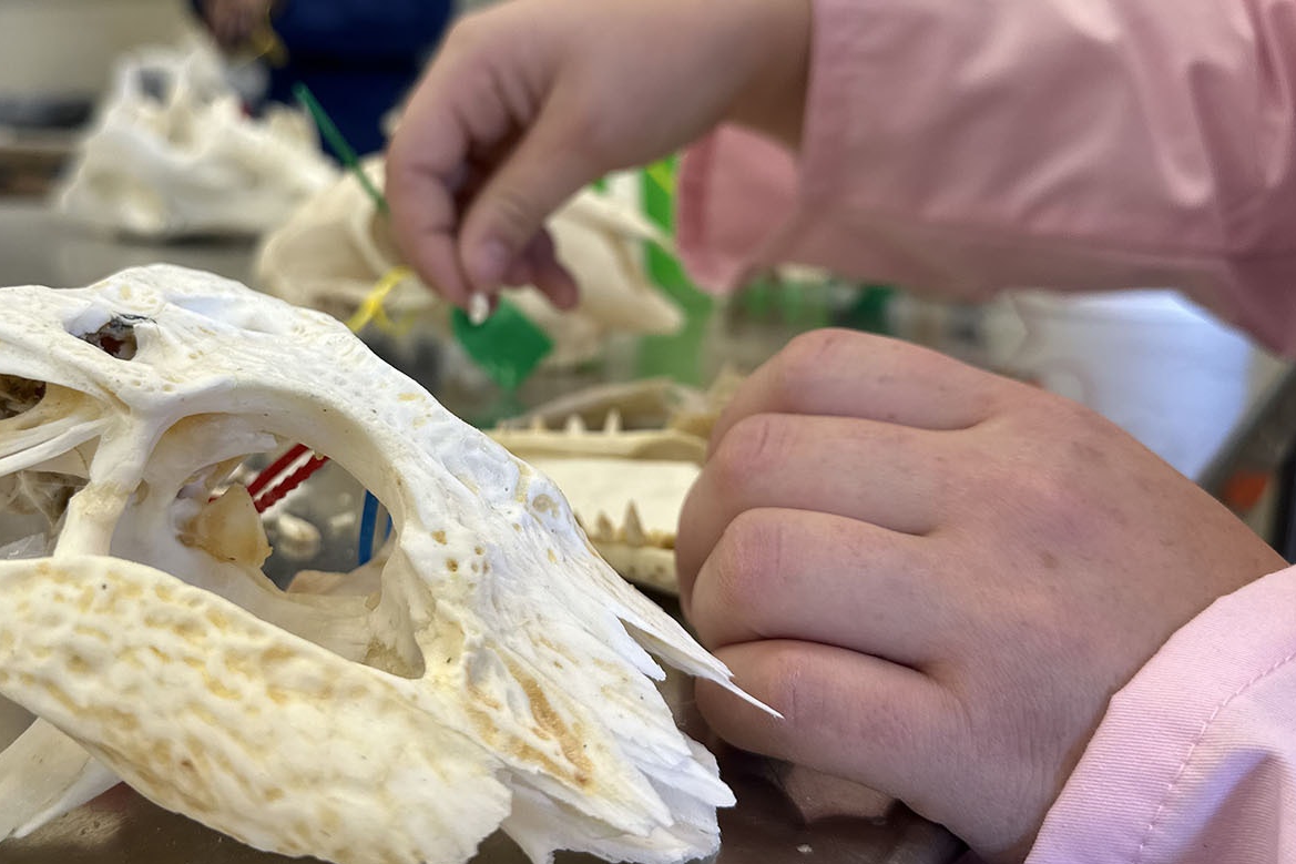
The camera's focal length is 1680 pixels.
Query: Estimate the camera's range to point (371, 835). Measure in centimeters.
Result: I'd say 40.7 cm.
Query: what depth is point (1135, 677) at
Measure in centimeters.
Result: I'd say 48.8 cm.
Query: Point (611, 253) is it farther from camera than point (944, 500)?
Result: yes
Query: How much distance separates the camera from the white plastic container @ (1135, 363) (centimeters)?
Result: 99.2 cm, roughly.
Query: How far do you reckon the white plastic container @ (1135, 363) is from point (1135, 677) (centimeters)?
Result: Around 55.6 cm, point to point.
